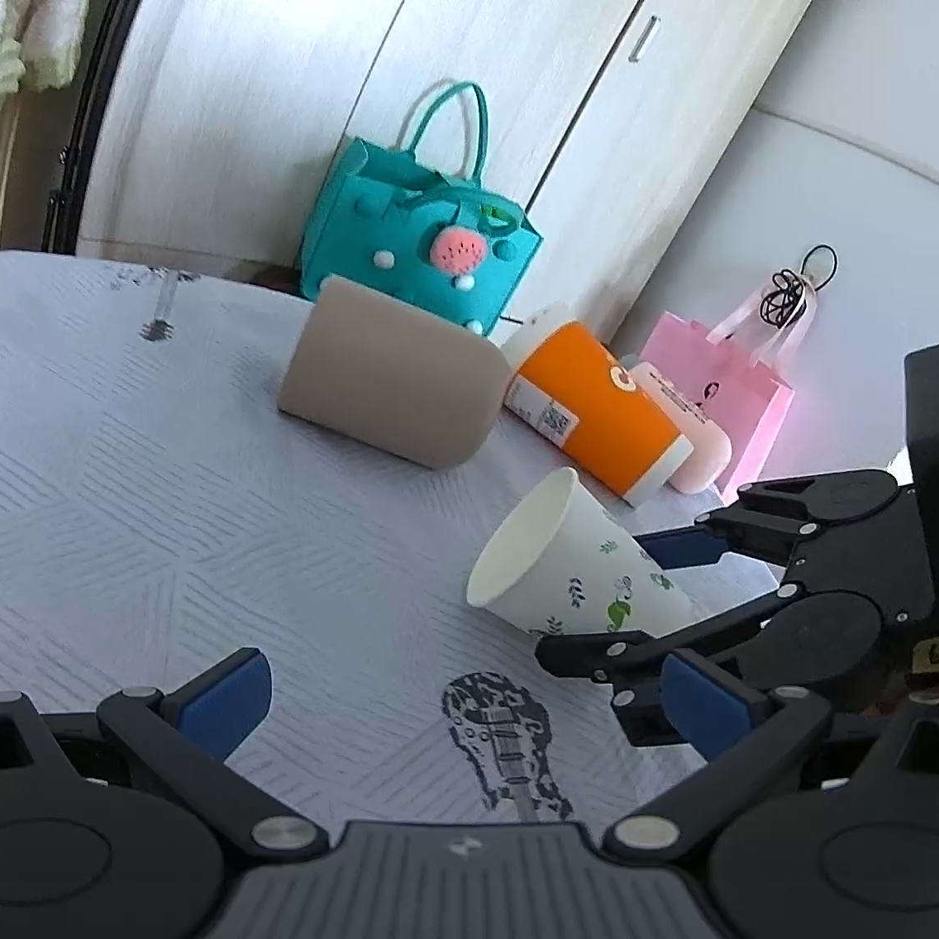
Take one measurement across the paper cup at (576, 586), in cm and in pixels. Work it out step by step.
True span ≈ 5.5 cm
Endpoints: (526, 632), (632, 538)
Apparent span = √((632 - 526)² + (632 - 538)²) = 142 px
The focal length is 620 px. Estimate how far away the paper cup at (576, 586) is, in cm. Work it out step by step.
Distance = focal length × true span / apparent span = 620 × 5.5 / 142 = 24.0 cm
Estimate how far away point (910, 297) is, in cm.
68.9
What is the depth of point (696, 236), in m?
1.078
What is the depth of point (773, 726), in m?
0.080
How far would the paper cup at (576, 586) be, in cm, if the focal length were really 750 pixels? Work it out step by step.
Distance = focal length × true span / apparent span = 750 × 5.5 / 142 = 29.0 cm
